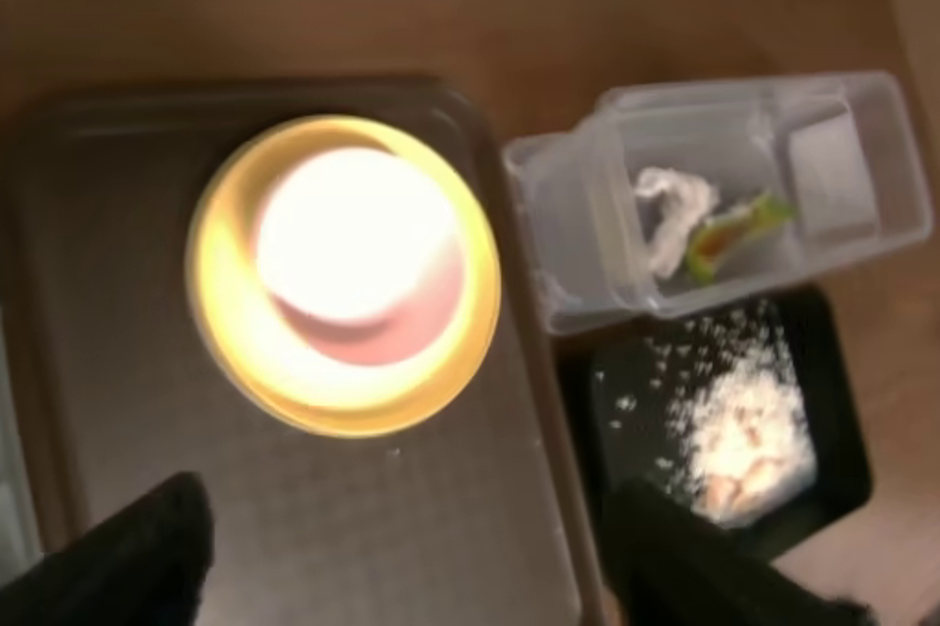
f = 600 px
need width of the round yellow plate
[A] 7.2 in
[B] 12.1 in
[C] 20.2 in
A
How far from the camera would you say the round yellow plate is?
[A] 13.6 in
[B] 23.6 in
A
